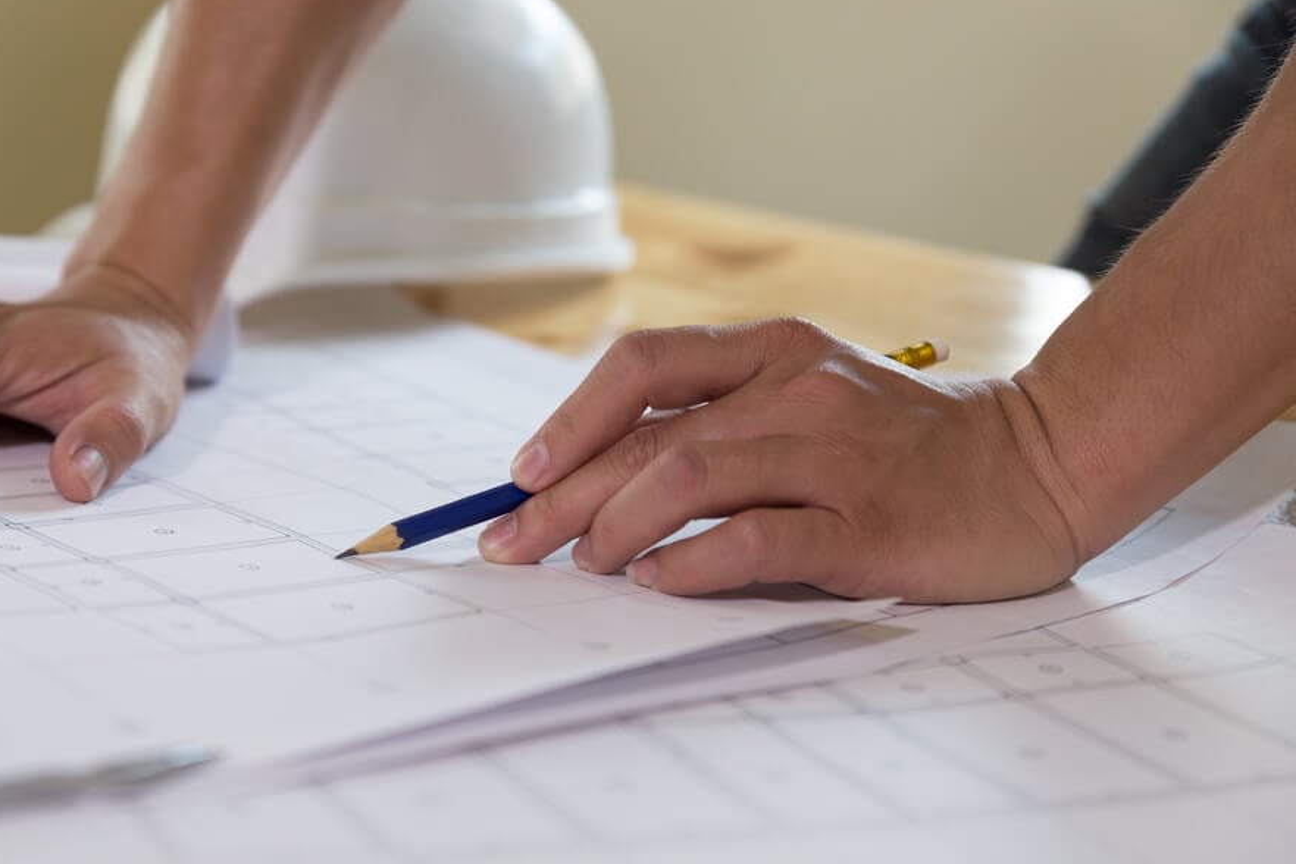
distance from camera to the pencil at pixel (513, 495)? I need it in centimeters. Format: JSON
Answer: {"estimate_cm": 61.2}
